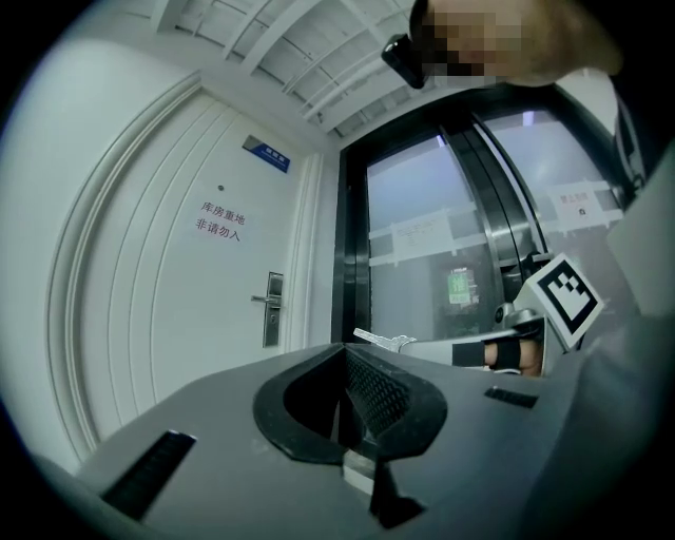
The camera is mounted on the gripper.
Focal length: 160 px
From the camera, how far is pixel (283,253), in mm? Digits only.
697
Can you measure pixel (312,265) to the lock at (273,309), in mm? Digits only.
279
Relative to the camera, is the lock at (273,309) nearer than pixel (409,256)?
yes
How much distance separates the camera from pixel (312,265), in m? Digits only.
0.776
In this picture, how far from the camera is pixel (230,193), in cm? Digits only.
52.8
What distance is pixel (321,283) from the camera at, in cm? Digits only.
81.5
